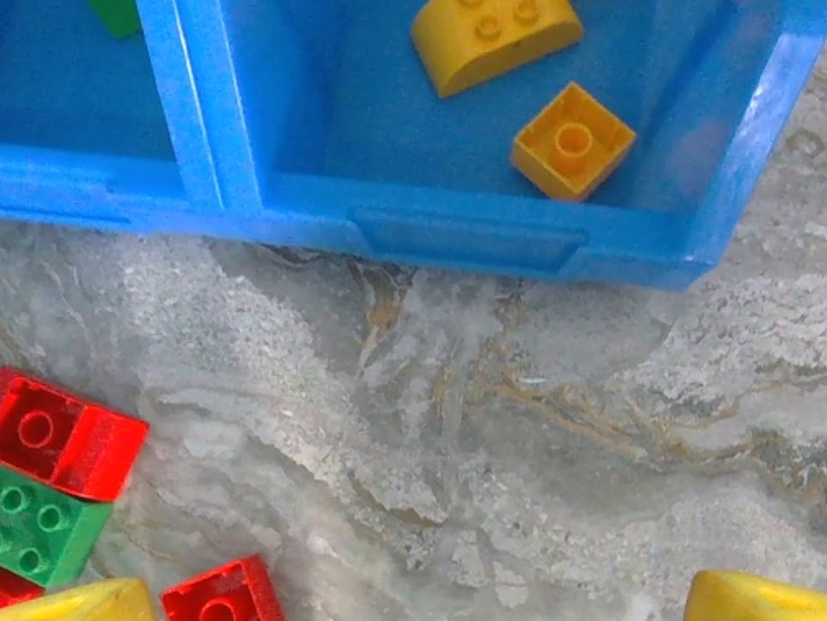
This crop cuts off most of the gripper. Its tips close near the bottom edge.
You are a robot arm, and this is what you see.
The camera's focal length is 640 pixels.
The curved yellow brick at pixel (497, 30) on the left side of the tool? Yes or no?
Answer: no
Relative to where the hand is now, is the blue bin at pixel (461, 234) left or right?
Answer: right
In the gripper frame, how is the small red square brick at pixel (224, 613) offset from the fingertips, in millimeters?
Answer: 66 mm to the left, then 98 mm down, then 91 mm forward
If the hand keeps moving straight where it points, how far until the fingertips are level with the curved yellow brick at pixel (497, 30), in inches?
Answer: 7.9 in
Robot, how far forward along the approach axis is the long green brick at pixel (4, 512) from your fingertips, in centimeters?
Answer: 11.5 cm
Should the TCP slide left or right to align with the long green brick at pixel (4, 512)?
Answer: left
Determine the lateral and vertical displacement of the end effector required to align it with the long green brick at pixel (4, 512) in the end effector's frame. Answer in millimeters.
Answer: 148 mm to the left, then 73 mm down
